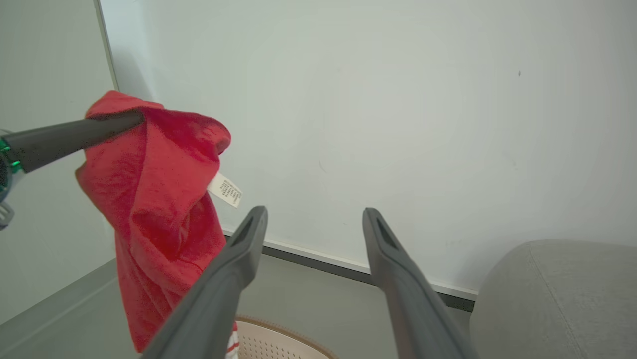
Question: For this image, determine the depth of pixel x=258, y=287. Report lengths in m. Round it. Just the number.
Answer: 0.77

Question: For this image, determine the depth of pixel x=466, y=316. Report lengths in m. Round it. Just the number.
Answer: 0.63

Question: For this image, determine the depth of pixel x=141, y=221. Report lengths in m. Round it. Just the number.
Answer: 0.17

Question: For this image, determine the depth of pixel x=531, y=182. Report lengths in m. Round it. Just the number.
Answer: 0.49

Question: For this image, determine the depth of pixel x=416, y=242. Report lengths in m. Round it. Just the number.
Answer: 0.65

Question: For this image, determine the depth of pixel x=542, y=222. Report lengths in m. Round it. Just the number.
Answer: 0.51

